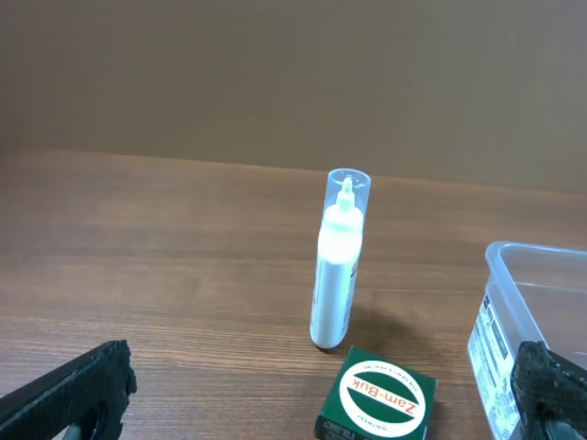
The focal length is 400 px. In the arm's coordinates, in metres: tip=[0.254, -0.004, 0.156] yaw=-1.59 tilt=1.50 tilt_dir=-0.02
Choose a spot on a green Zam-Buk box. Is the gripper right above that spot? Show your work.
Green Zam-Buk box: pixel (379, 397)
Going straight down, the gripper lands: below the image
Offset right in the image ≈ 0.052 m
Offset up in the image ≈ 0.100 m
Image right, in the arm's axes = (cos(yaw), sin(yaw)) = (cos(-1.59), sin(-1.59)) = (-0.019, -1.000)
Image up, in the arm's axes = (-sin(yaw), cos(yaw)) = (1.000, -0.019)
Move = offset right × image right + offset up × image up = 0.052 × (-0.019, -1.000) + 0.100 × (1.000, -0.019) = (0.099, -0.054) m
New position = tip + move = (0.254, -0.004) + (0.099, -0.054) = (0.353, -0.058) m
Distance to move = √(0.099² + (-0.054)²) = 0.113 m
Lined up (within 0.02 m)? 0.113 ≥ 0.02, so no
